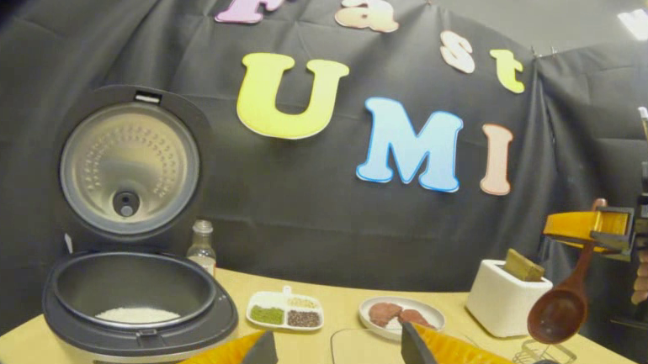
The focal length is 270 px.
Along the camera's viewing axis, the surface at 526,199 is 96.1 centimetres out.
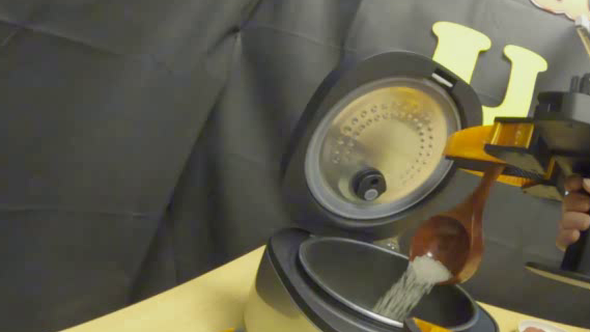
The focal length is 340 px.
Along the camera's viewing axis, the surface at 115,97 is 60.6 centimetres out.
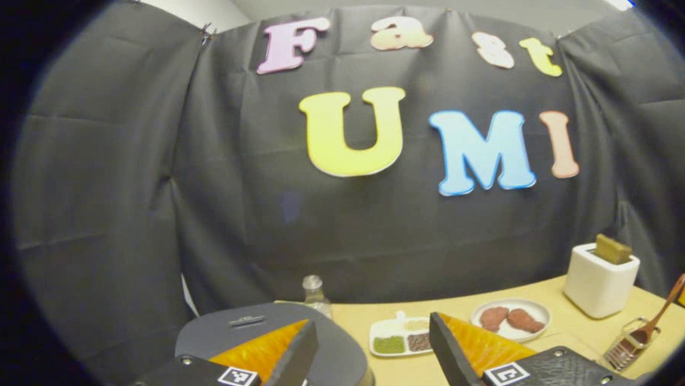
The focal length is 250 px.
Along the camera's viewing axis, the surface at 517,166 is 71.7 centimetres out.
